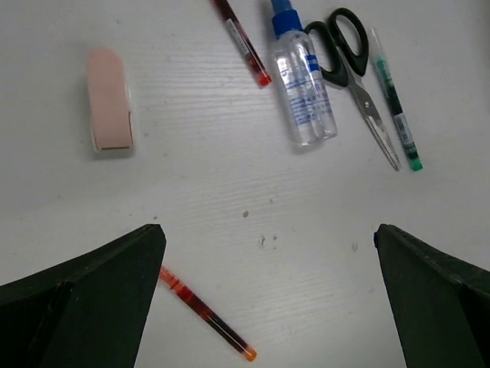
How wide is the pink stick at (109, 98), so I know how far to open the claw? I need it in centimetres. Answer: 2.4
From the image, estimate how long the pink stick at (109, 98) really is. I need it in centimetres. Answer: 6.4
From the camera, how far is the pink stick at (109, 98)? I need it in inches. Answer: 8.9
